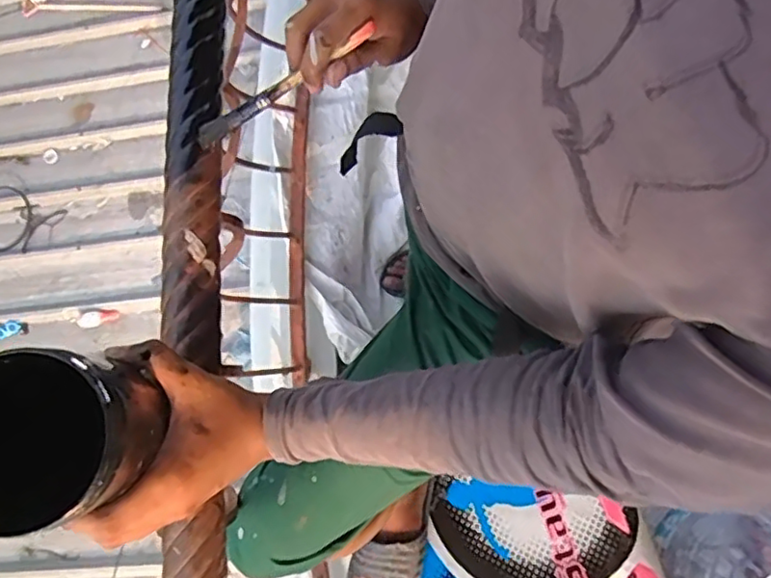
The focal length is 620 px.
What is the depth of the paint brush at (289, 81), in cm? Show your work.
Edges: (198, 142), (374, 31)
Real size parallel to the image plane: about 15.7 cm
Size in pixels = sqrt((374 - 198)^2 + (142 - 31)^2) = 208 px
Distance = focal length * real size / size in pixels = 620 * 15.7 / 208 = 46.8 cm
